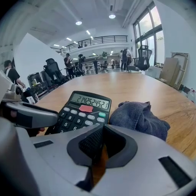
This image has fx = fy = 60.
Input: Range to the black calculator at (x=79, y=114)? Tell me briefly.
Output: Roughly 129 mm from the viewpoint.
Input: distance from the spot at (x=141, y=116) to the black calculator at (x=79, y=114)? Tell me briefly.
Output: Around 131 mm.
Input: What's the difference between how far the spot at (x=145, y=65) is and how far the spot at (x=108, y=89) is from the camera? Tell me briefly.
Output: The gap is 1087 mm.
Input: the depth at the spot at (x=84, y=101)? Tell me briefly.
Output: About 156 mm.
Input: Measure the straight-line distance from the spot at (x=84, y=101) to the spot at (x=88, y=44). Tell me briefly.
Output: I get 6943 mm.
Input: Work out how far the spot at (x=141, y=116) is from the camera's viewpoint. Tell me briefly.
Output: I'd estimate 90 mm.
